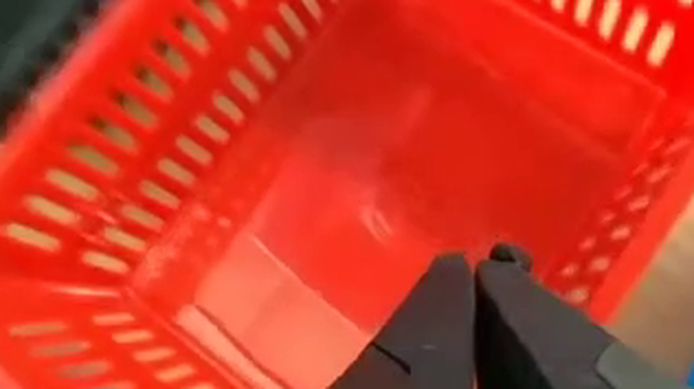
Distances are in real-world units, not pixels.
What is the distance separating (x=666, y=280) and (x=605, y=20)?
6.6 centimetres

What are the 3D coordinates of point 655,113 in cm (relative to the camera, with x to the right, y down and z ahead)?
(7.9, -2.1, 17.4)

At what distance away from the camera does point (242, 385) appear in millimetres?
181

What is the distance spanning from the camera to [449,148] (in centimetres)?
18.4

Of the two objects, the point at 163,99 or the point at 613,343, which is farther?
the point at 163,99

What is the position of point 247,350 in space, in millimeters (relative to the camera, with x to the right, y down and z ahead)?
(-24, 39, 182)

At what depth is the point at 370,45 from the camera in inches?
7.66

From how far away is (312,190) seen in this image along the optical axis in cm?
18.9

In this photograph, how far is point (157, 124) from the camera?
169mm

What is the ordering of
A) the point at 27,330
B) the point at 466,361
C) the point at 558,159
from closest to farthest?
the point at 466,361, the point at 27,330, the point at 558,159

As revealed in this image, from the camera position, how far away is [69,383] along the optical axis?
0.14m

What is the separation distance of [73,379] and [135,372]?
0.02m

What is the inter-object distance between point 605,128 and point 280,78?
87 millimetres

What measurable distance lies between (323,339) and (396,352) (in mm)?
109

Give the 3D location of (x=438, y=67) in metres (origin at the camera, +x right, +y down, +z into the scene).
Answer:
(0.025, -0.034, 0.190)

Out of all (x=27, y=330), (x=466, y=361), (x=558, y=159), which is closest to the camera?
(x=466, y=361)

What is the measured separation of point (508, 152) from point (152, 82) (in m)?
0.09

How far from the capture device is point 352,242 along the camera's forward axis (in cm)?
18.3

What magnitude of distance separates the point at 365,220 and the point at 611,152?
65 millimetres

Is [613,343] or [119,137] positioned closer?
[613,343]

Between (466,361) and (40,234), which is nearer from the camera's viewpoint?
(466,361)

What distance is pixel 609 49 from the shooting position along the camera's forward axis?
17.8cm

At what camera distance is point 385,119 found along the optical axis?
19.0cm
